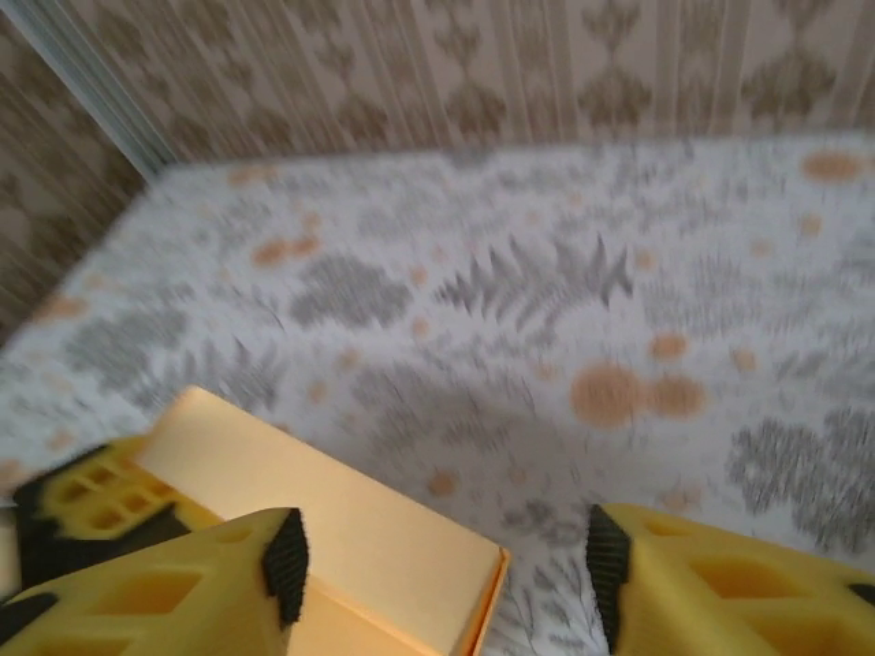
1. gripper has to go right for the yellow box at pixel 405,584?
No.
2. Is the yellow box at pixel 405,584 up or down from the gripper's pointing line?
Down.
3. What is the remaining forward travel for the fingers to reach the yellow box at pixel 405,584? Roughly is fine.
Roughly 6 cm.
